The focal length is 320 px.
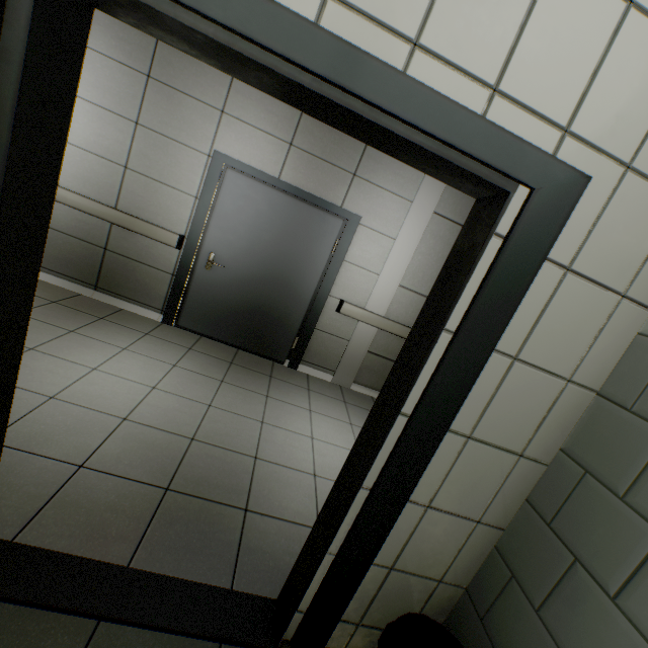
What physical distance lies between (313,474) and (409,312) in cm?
259

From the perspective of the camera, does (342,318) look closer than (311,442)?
No

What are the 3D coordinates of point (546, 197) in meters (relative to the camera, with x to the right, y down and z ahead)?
(0.67, -0.38, 0.97)

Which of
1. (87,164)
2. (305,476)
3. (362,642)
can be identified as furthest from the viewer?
(87,164)

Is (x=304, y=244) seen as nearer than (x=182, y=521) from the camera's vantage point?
No

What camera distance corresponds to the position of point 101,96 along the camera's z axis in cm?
349

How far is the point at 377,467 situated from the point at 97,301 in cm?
417

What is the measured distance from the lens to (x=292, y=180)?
3.86 meters

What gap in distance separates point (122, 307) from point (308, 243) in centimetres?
248

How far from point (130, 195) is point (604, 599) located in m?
4.77

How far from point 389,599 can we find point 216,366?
2.82m

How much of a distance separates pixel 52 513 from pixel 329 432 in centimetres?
222

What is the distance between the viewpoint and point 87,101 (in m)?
3.49

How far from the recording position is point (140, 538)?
165 centimetres

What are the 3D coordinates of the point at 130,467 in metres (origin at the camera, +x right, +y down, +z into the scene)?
(-1.21, 0.89, 2.01)

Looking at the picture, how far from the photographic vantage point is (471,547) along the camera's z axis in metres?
1.35

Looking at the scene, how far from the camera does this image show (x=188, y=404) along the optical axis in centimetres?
283

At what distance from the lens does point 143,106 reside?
3.55 metres

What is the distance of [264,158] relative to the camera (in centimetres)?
378

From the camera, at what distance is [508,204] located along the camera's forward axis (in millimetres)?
989

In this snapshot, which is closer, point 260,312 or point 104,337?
point 104,337

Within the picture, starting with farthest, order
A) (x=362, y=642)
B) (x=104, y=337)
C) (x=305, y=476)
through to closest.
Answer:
(x=104, y=337) > (x=305, y=476) > (x=362, y=642)

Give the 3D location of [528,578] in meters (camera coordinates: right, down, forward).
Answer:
(0.75, 0.93, 1.19)
